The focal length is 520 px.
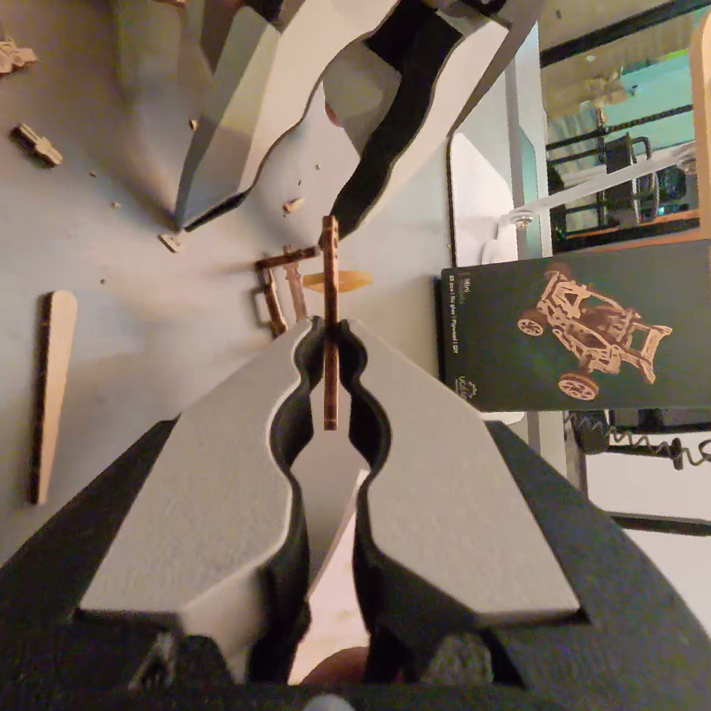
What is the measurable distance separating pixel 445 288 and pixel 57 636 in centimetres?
30.0

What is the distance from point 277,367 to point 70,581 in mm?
55

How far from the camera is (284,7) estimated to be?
12.3cm

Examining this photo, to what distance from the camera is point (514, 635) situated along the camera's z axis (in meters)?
0.061

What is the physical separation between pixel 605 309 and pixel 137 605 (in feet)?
0.992

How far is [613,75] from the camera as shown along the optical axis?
3871 millimetres

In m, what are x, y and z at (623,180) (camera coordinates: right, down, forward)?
(0.198, -0.129, 0.398)

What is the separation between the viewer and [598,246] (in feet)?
6.420

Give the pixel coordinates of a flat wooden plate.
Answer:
[330, 322]

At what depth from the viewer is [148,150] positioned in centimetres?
15.8

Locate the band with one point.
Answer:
(350, 279)

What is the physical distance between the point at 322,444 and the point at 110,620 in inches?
6.46

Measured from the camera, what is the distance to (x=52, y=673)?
5.4 centimetres

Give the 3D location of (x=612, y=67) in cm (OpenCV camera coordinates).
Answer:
(180.4, -202.9, 381.2)

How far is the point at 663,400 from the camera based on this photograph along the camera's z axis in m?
0.294

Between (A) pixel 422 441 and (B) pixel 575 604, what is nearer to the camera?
(B) pixel 575 604

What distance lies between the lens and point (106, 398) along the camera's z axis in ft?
0.455
